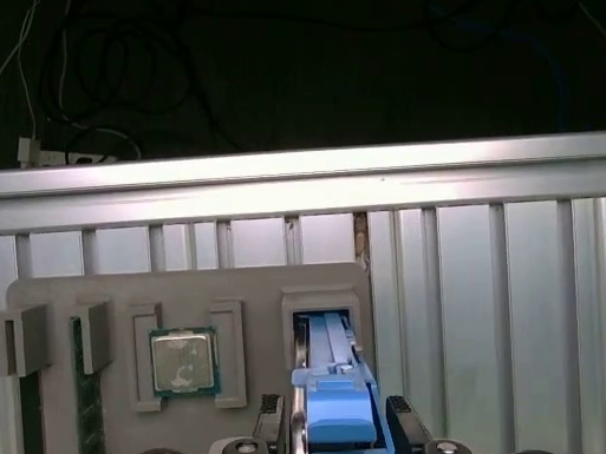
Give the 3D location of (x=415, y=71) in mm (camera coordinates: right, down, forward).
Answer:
(263, -365, 1096)

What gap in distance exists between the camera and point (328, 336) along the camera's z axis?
19.6cm

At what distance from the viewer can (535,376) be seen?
0.272 meters

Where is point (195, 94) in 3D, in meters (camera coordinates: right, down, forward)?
(-0.252, -0.310, 1.100)

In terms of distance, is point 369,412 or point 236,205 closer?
point 369,412

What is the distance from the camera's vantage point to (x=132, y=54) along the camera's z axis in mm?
1104

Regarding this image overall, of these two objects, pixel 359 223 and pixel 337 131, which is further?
pixel 337 131

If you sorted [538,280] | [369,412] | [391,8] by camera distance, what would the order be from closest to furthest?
1. [369,412]
2. [538,280]
3. [391,8]

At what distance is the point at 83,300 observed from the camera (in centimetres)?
26.2

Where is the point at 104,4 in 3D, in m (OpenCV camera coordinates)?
(-0.470, -0.529, 1.105)

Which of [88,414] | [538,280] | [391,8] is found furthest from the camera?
[391,8]

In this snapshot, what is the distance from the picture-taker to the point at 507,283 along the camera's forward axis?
27.2 cm

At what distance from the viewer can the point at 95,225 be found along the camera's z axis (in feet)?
0.899

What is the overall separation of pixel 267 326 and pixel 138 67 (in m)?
1.014

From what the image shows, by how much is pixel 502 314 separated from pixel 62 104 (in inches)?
44.87

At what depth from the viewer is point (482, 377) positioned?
0.272m

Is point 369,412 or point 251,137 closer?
point 369,412

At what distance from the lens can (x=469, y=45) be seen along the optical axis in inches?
43.09

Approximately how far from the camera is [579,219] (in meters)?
0.272

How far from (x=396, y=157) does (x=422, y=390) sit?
0.451ft

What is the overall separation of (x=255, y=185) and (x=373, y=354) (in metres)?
0.120

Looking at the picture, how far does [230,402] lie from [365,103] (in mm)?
945

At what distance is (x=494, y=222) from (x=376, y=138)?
852 millimetres
